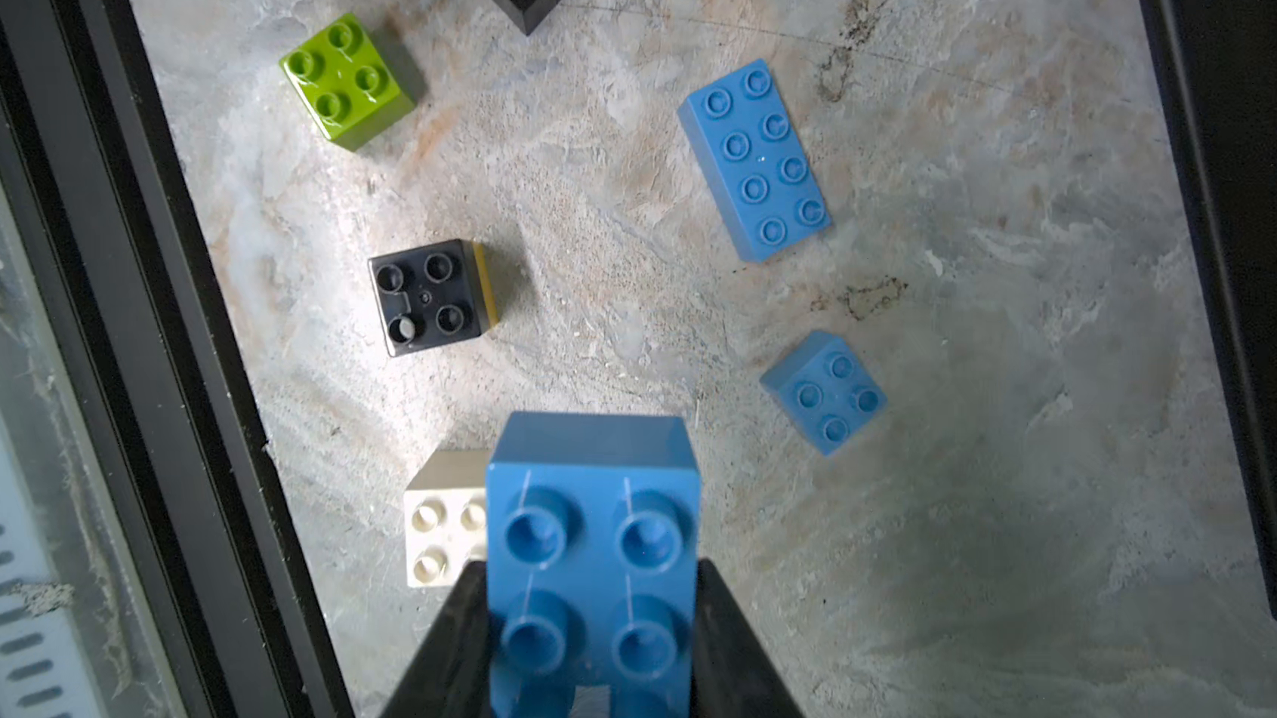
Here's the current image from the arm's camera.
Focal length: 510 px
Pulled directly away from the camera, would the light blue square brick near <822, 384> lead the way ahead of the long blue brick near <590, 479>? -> Yes
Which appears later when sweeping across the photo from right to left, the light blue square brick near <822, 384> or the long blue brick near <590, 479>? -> The long blue brick
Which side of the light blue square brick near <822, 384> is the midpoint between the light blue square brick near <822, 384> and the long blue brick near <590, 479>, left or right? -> Left
